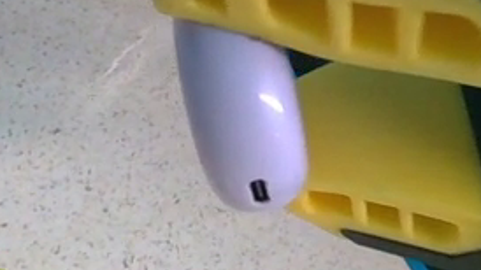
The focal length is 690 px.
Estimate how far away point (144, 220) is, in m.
0.45
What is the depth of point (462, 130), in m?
0.14
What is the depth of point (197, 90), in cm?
11.9
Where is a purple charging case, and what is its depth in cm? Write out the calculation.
Pixel: (237, 107)
Edges: (228, 32), (261, 209)
Size in the image = sqrt((261 - 228)^2 + (209 - 32)^2) = 180 px
Actual size ≈ 3.3 cm
Depth = focal length * actual size / size in the image = 690 * 3.3 / 180 = 12.7 cm
